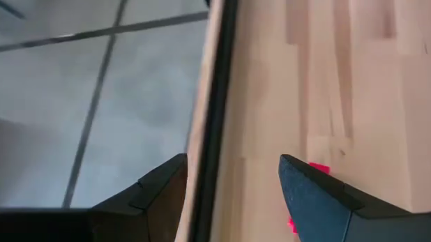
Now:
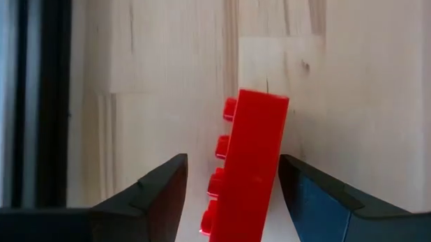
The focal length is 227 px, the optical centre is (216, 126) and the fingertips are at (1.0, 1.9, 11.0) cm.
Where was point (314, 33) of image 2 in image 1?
[347, 137]
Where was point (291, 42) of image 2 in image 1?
[334, 139]
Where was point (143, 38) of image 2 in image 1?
[259, 131]
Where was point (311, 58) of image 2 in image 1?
[345, 148]
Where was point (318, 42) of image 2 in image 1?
[349, 141]
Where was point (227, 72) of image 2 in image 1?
[301, 151]
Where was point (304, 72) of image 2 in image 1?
[341, 155]
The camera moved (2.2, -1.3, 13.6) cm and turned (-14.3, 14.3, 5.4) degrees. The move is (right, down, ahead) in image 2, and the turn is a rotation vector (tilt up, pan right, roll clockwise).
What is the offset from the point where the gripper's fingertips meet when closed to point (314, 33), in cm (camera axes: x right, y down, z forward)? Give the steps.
Match in image 1: (347, 137)
Lens distortion: small, but the parallax is too slight for a reliable depth
Estimated depth ≈ 10.9 cm
Right of the camera = (x − centre x) × depth ÷ focal length = (314 − 216) × 10.9 ÷ 227 = 4.7 cm
Down from the camera = (y − centre y) × depth ÷ focal length = (33 − 126) × 10.9 ÷ 227 = -4.5 cm
Offset = (right, down, depth) − fingertips = (4.7, -4.5, 10.9) − (1.0, 1.9, 11.0) = (3.7, -6.4, -0.1) cm
Between the fingers? no
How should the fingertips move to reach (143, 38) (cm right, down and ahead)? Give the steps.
Match in image 1: (259, 131)
Lens distortion: small
With the camera's turn undone = (259, 131) rotated by (14.3, -14.3, -5.4) degrees = (200, 72)
Disparity in x = 200 − 143 = 57 px
Pixels from centre = 200 − 216 = -16 px
Depth = (focal length × move right − pixels from centre × move ahead) ÷ disparity = (227 × 2.2 − (-16) × 13.6) ÷ 57 = (499.4 − (-217.6)) ÷ 57 = 717 ÷ 57 = 12.6 cm
Right of the camera = (x − centre x) × depth ÷ focal length = (143 − 216) × 12.6 ÷ 227 = -4.1 cm
Down from the camera = (y − centre y) × depth ÷ focal length = (38 − 126) × 12.6 ÷ 227 = -4.9 cm
Offset = (right, down, depth) − fingertips = (-4.1, -4.9, 12.6) − (1.0, 1.9, 11.0) = (-5.1, -6.8, 1.6) cm
Between the fingers? no
